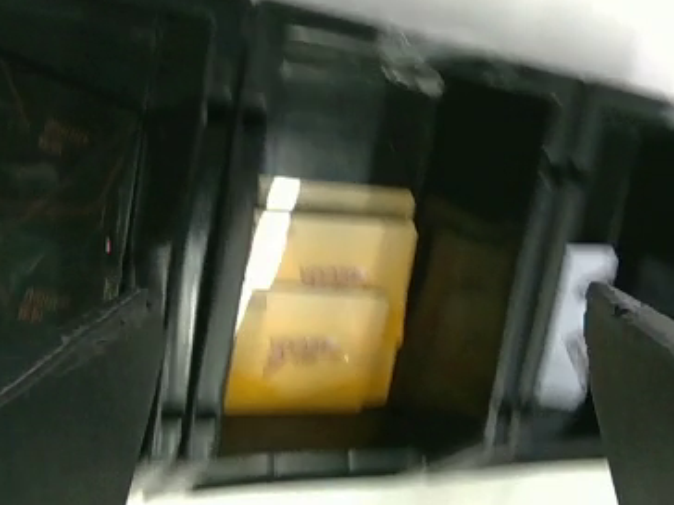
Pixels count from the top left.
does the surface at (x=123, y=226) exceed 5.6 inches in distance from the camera yes
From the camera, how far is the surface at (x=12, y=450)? Roughly 3.6 inches from the viewpoint.
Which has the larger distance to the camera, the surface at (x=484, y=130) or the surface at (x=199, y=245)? The surface at (x=484, y=130).
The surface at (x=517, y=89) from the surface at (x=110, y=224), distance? Approximately 6.0 inches.
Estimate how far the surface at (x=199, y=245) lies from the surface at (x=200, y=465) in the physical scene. They're about 2.8 inches apart.
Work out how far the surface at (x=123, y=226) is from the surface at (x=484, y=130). Just about 5.6 inches.
